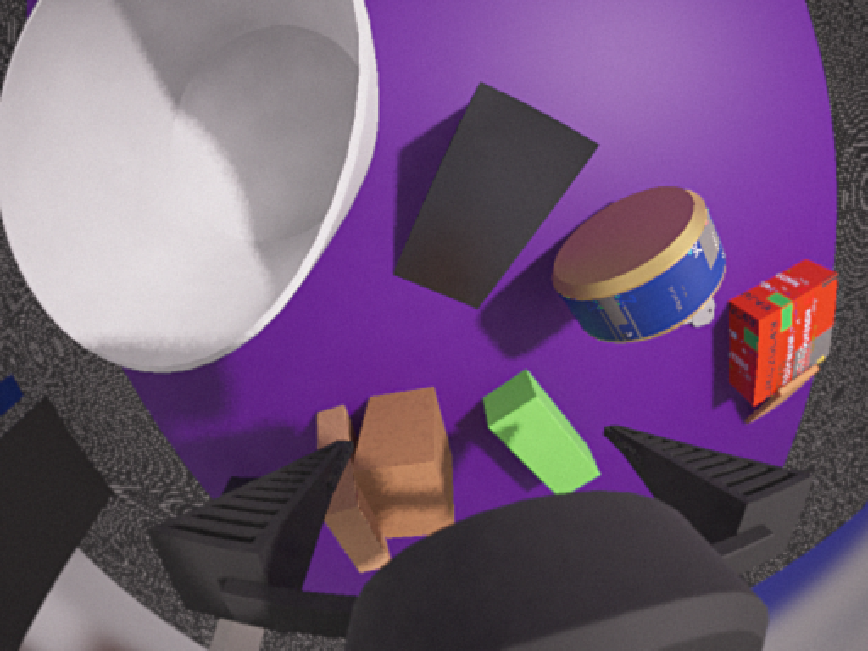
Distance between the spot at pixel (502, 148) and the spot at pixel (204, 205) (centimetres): 17.1
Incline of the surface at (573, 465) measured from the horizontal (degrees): 0
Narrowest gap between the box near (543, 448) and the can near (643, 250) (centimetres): 5.0
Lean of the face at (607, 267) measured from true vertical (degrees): 0
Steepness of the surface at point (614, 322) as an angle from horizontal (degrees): 48
